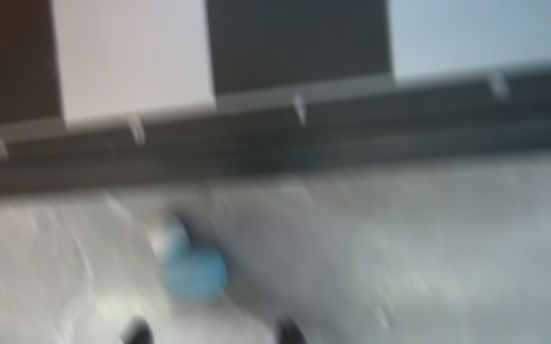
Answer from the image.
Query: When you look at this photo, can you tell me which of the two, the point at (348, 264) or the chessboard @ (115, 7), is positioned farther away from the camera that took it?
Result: the point at (348, 264)
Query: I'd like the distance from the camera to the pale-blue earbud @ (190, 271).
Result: about 9.5 centimetres
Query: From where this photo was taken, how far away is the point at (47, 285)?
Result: about 10.6 centimetres
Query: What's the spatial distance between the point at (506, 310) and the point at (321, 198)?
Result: about 6.0 centimetres
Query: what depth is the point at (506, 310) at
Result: about 10.9 centimetres
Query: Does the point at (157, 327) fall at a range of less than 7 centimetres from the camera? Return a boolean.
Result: false
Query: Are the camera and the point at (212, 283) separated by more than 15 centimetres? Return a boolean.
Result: false
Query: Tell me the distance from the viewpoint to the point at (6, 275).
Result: about 10.6 centimetres
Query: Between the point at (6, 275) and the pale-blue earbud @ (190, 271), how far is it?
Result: about 7.8 centimetres
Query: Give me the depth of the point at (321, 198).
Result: about 10.6 centimetres
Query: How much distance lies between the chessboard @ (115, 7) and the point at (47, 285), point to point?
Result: about 9.9 centimetres
